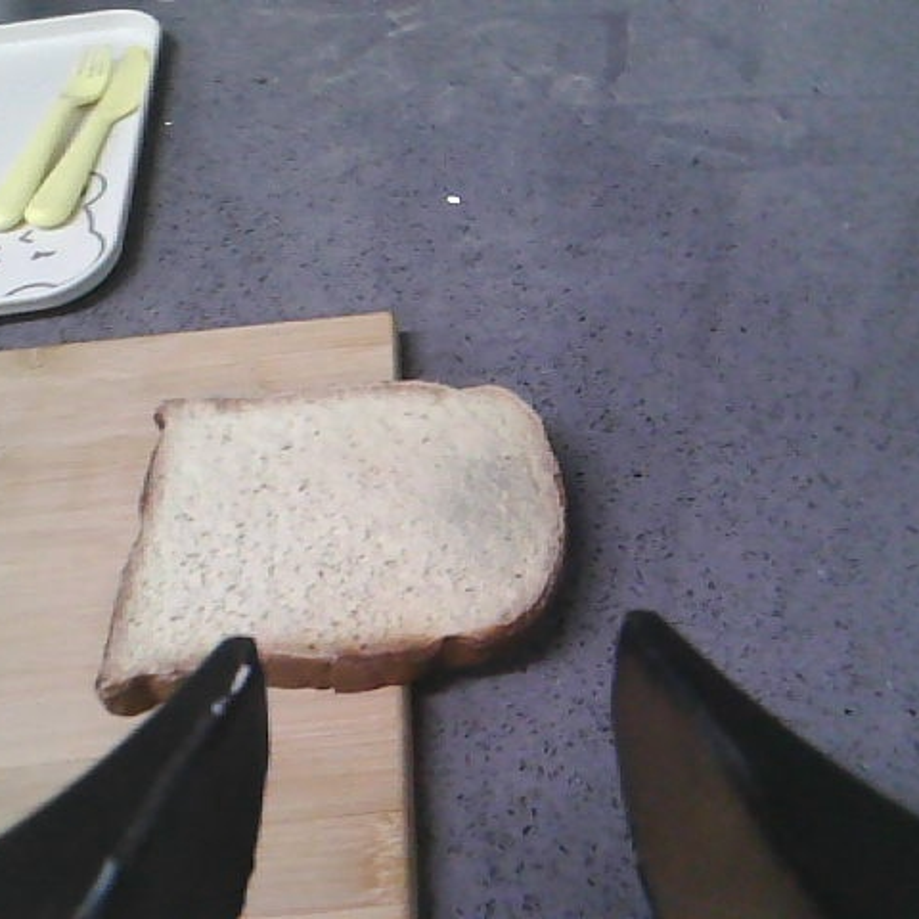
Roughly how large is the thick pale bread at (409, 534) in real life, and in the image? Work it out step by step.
Physical size ≈ 13.6 cm
Endpoints: (131, 558), (564, 522)
Size in pixels = √((564 - 131)² + (558 - 522)²) = 434 px
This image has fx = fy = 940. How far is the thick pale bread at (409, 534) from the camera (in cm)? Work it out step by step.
Depth = focal length × physical size / size in pixels = 940 × 13.6 / 434 = 29.5 cm
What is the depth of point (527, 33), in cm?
54.6
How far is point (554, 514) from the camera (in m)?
0.295
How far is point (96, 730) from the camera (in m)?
0.282
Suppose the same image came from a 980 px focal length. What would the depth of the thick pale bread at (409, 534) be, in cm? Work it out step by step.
Depth = focal length × physical size / size in pixels = 980 × 13.6 / 434 = 30.7 cm
